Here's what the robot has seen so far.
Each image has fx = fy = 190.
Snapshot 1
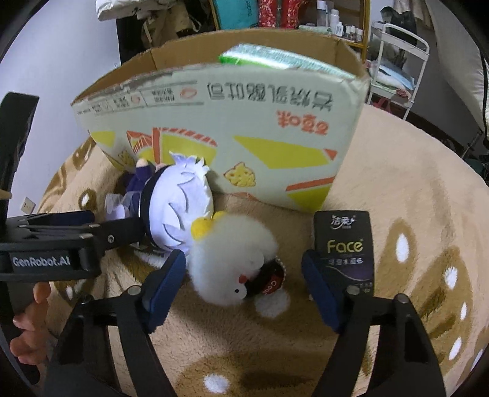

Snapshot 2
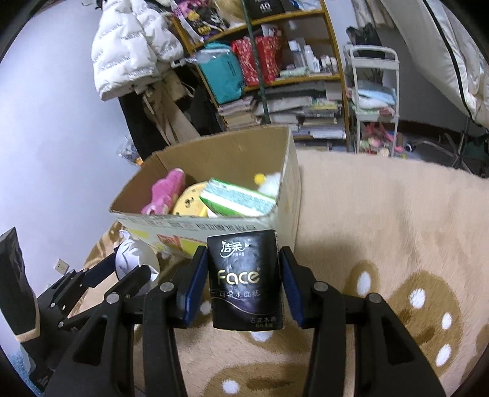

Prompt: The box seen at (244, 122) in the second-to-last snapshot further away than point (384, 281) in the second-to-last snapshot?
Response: nope

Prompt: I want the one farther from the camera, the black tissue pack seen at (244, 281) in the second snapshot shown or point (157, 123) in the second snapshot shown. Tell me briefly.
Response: Point (157, 123) in the second snapshot shown, by depth.

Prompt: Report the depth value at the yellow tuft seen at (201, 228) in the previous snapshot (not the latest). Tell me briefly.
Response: Around 0.110 metres.

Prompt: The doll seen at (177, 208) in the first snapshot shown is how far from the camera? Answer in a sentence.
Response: The doll seen at (177, 208) in the first snapshot shown sits about 0.116 metres away.

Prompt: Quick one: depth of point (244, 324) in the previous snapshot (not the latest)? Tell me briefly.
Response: Somewhere near 0.118 metres.

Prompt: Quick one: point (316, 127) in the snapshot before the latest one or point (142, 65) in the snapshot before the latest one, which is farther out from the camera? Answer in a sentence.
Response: Point (142, 65) in the snapshot before the latest one is more distant.

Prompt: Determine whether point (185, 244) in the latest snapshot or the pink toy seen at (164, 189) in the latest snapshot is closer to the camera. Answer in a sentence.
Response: Pretty sure it's point (185, 244) in the latest snapshot.

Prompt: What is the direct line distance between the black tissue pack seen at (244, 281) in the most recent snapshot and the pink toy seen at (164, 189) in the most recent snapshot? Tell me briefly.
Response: About 0.231 metres, straight-line.

